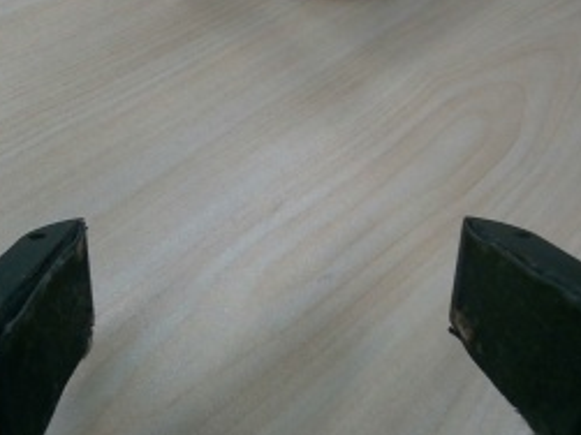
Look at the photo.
Question: Which is closer: the point at <498, 114>, the point at <362, 415>?
Answer: the point at <362, 415>

Question: How far is the point at <153, 230> from where the picture was taken, in inches?
Answer: 5.1 inches

Question: In this picture, how far from the camera is the point at <202, 1>, in inches?
Answer: 7.0 inches

Question: Find which of the point at <371, 214> and the point at <320, 403> lies farther from the camera.
Answer: the point at <371, 214>

